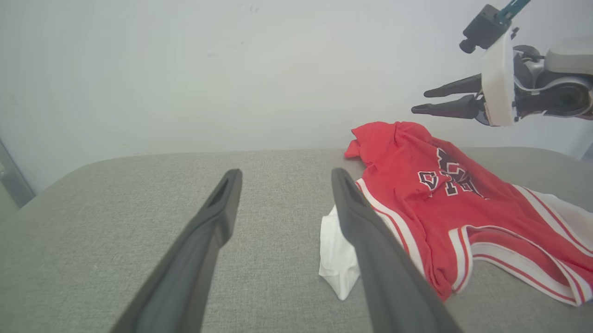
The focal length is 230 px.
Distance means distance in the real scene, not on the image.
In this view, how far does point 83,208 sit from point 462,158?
55.9 cm

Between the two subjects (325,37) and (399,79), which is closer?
(325,37)

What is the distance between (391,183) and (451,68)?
490mm

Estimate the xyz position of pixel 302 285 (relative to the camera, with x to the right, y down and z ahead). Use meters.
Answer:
(0.006, 0.118, 0.212)

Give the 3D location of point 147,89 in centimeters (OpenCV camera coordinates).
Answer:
(-36.5, -17.5, 55.0)

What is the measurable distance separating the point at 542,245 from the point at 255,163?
39.0 cm

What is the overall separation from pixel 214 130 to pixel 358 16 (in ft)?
1.504

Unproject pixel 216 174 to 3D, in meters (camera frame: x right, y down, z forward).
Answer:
(-0.129, 0.024, 0.371)

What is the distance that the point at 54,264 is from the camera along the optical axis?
0.733 ft

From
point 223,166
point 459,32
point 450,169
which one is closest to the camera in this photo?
point 450,169

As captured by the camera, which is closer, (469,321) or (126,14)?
(469,321)

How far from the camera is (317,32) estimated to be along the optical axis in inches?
20.82

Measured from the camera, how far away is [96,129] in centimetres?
58.6

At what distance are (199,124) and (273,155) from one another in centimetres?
28.6

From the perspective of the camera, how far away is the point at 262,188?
0.336 meters

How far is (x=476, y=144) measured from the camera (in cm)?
74.6

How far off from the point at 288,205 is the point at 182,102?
0.443 metres

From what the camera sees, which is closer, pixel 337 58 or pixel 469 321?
pixel 469 321

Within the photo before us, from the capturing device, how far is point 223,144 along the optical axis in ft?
2.111

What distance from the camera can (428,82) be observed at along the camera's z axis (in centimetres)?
62.1

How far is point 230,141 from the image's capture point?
2.107 feet

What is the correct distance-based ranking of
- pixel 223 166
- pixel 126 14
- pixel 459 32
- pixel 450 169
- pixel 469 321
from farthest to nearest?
1. pixel 459 32
2. pixel 126 14
3. pixel 223 166
4. pixel 450 169
5. pixel 469 321

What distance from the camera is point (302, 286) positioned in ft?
0.693
